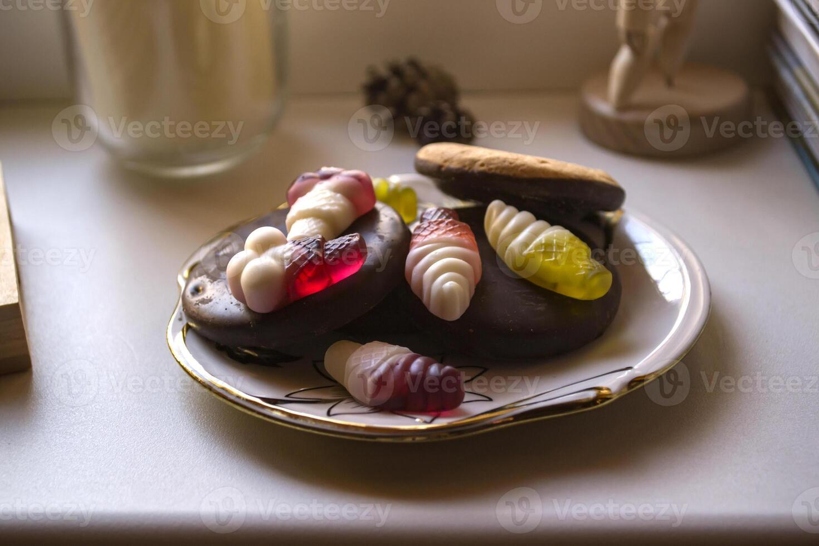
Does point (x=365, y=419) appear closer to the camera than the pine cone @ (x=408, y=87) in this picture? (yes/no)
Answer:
yes
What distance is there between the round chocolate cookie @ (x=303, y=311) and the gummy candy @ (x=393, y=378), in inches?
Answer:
About 1.3 inches.
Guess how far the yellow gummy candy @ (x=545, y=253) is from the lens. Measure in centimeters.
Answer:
Approximately 33.4 centimeters.
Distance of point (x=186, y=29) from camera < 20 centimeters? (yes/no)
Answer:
no
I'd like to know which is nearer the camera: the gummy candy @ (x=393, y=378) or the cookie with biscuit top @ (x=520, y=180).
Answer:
The gummy candy.
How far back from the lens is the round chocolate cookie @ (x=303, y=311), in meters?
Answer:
Somewhere near 0.319 meters.
